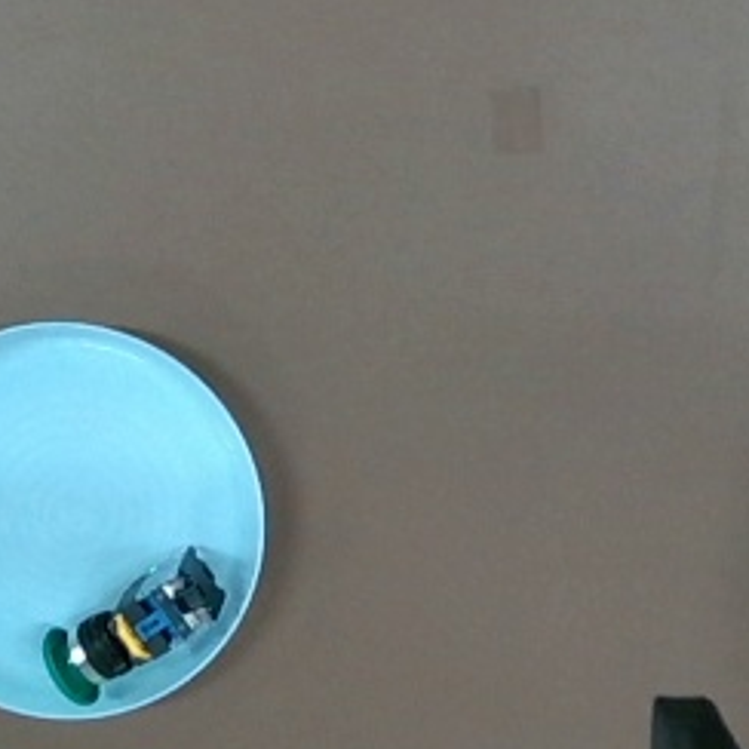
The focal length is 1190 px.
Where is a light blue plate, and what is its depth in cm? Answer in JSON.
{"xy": [56, 455], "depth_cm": 55.6}
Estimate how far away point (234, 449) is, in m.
0.546
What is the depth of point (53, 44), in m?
0.545
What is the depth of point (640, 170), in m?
0.542
